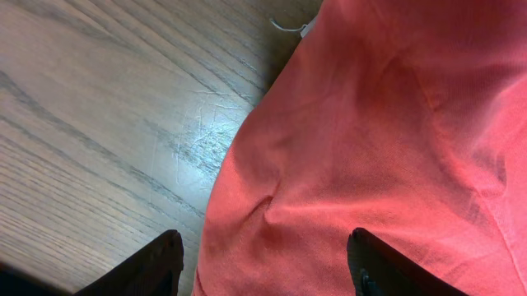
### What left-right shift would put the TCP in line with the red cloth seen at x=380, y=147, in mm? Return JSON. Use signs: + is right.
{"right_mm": 65}

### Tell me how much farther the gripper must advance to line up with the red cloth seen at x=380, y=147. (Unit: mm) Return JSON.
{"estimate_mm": 64}

